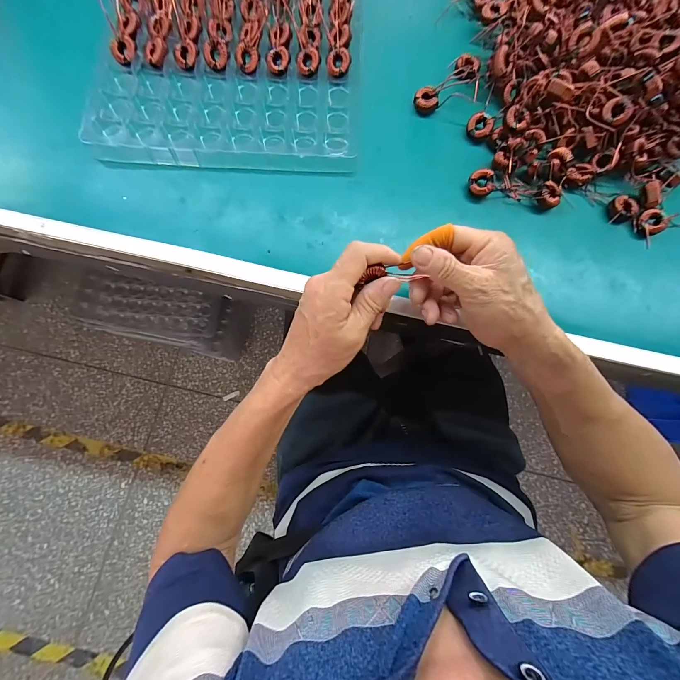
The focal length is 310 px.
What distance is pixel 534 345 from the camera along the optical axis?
0.248 meters

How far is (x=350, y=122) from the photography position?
1.137ft

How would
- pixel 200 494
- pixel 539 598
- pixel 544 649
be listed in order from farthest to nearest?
1. pixel 200 494
2. pixel 539 598
3. pixel 544 649

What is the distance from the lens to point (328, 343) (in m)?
0.238

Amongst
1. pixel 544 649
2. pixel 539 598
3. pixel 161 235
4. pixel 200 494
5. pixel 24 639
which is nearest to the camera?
pixel 544 649

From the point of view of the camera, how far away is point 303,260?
32.9cm

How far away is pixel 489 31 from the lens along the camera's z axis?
0.359 m

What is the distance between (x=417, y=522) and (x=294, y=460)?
7.22 inches

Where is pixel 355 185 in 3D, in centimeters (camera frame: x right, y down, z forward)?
(1.7, -16.8, 34.1)

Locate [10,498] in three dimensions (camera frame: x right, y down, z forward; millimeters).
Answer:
(-951, 457, 908)

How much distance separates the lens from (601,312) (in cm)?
32.4

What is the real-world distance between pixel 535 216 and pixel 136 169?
43.5 cm

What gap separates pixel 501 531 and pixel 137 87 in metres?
0.570

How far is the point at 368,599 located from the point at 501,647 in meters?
0.082

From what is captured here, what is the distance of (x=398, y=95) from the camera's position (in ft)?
1.163

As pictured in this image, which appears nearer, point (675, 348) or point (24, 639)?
point (675, 348)

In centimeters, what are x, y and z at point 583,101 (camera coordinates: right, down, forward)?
(25.6, -25.1, 33.1)

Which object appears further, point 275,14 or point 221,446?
point 275,14

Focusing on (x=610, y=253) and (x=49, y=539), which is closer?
(x=610, y=253)

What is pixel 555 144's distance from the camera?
13.54 inches

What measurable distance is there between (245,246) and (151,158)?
145 millimetres

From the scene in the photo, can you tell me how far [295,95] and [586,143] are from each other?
12.65 inches

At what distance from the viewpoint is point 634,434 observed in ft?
0.894
